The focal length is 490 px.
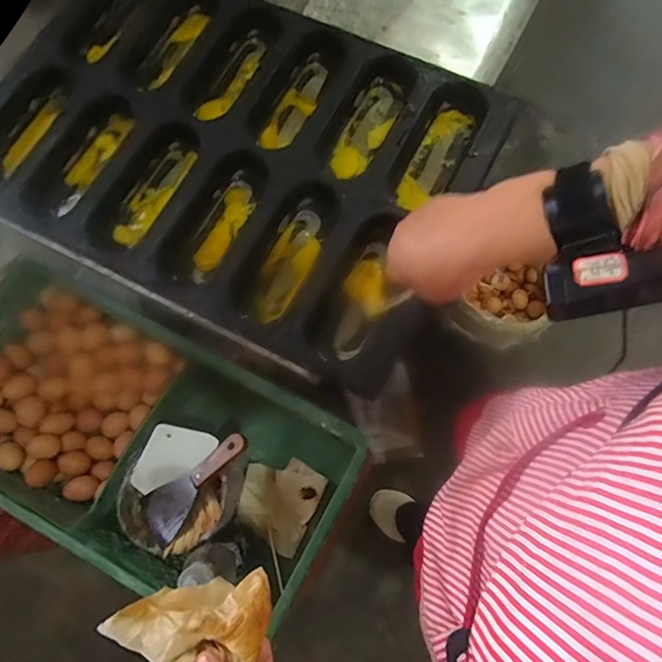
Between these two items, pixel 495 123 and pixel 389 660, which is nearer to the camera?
pixel 495 123

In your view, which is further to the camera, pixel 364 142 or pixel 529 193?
pixel 364 142

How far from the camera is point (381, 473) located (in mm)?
1225

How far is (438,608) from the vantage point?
0.38 metres

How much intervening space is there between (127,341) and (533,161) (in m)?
1.25

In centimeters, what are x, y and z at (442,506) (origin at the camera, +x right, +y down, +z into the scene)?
(9.6, 15.1, 41.4)

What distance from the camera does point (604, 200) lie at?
0.946ft

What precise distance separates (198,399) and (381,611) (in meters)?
0.68

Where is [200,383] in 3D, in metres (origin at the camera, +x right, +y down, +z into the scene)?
(-0.236, 0.096, 0.911)

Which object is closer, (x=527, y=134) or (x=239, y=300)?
(x=239, y=300)

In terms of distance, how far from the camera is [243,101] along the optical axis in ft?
2.02

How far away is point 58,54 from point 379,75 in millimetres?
399

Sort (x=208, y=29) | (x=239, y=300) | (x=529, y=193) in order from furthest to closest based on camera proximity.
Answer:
(x=208, y=29) → (x=239, y=300) → (x=529, y=193)

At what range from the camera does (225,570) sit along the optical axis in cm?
67.3

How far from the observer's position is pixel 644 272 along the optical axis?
278 mm

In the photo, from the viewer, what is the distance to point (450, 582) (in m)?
0.38

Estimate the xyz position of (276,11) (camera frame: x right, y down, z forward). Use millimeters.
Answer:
(-69, -415, 653)

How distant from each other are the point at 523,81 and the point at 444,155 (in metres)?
1.04

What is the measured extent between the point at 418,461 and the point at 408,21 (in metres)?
0.96

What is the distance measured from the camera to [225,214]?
608 millimetres

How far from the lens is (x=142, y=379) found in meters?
0.86

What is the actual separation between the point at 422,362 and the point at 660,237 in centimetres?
99.2

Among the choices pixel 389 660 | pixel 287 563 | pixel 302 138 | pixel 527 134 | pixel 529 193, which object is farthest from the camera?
pixel 527 134
